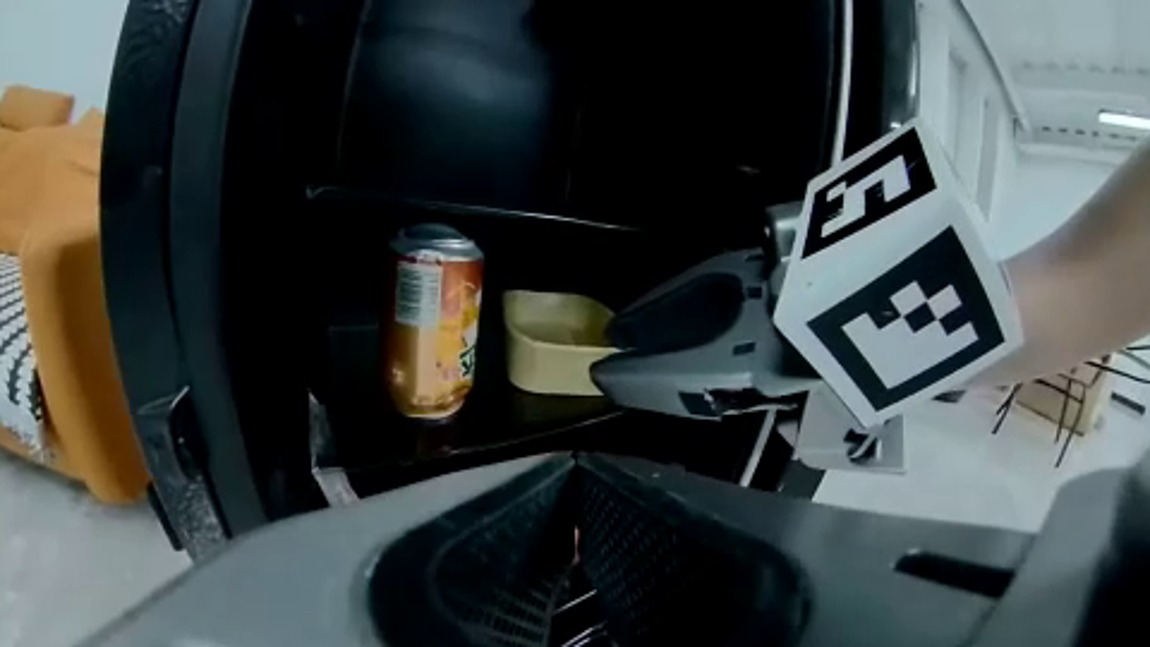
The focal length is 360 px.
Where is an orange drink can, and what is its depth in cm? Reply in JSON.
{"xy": [434, 324], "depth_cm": 20.5}
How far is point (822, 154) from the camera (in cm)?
22.6
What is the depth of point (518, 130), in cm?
41.3
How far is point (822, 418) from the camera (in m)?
0.125
